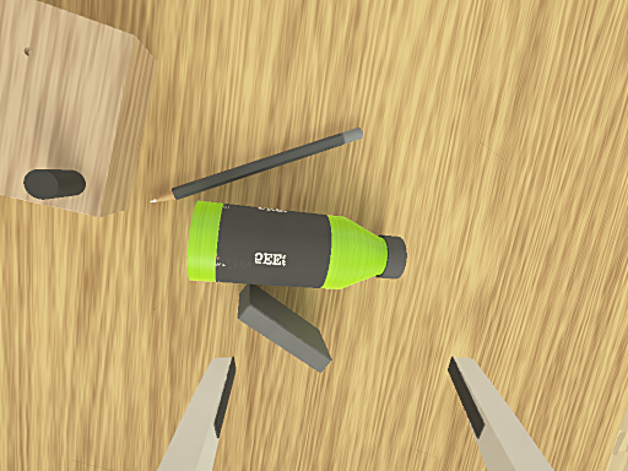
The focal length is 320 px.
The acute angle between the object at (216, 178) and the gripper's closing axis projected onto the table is 18 deg.
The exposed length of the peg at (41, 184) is 1.0 in.
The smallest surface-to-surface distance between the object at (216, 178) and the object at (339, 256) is 0.4 in.
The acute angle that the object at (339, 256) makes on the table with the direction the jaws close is 8 deg.
